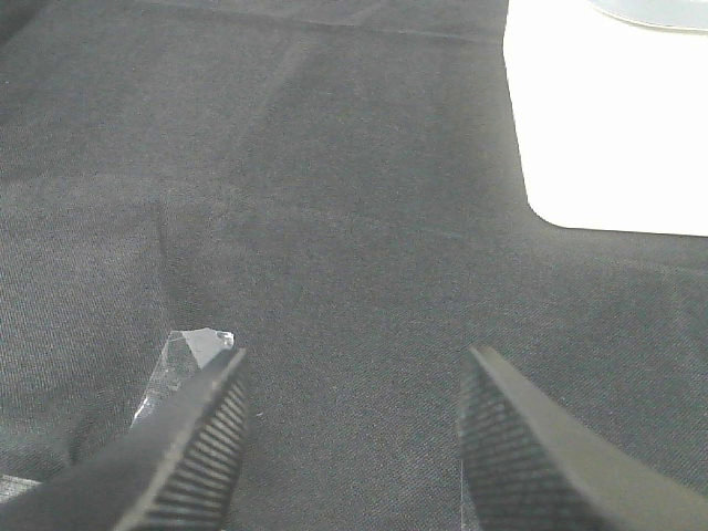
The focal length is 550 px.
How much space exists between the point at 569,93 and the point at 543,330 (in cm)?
17.3

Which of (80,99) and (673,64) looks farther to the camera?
(80,99)

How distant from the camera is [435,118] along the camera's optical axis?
0.576 m

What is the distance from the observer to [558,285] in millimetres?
443

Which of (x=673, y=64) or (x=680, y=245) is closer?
(x=673, y=64)

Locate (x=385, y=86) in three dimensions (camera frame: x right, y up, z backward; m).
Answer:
(0.034, 0.176, -0.611)

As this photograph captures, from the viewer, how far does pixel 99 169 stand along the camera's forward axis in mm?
523

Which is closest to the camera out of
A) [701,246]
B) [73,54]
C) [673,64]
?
[673,64]

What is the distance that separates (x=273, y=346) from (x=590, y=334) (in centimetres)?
23.5

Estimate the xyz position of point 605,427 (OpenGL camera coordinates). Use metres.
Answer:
(0.166, -0.120, -0.370)

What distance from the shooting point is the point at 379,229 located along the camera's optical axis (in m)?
0.481

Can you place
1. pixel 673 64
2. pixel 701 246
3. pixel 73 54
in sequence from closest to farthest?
pixel 673 64, pixel 701 246, pixel 73 54

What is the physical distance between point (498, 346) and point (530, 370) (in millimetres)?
27

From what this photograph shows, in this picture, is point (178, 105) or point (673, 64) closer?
point (673, 64)

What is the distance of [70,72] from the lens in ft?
2.034

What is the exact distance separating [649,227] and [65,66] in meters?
0.622

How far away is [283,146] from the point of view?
54.7 centimetres

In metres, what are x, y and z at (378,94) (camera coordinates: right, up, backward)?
(0.027, 0.165, -0.603)

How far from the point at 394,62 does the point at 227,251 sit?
31.8cm

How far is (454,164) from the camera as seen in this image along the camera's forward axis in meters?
0.533

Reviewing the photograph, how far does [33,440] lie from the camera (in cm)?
36.4

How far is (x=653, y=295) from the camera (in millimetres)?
435

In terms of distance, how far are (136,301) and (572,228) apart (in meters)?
0.365
